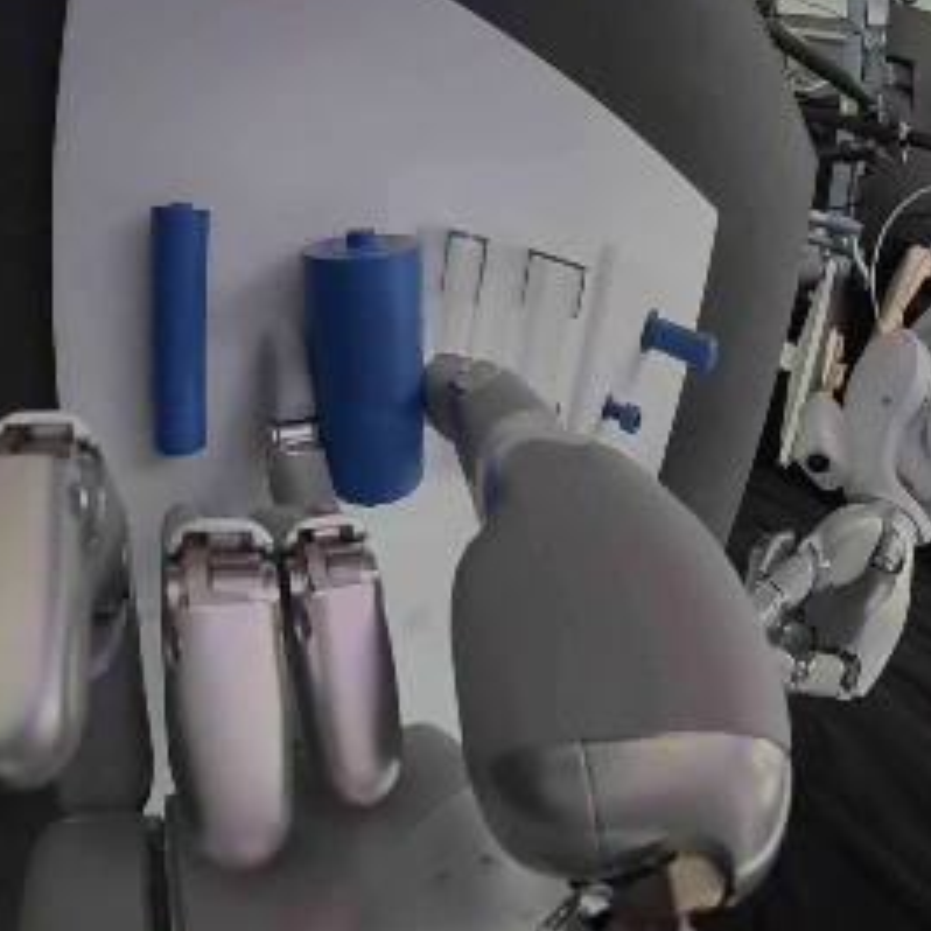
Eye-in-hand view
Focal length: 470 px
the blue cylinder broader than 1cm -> Yes
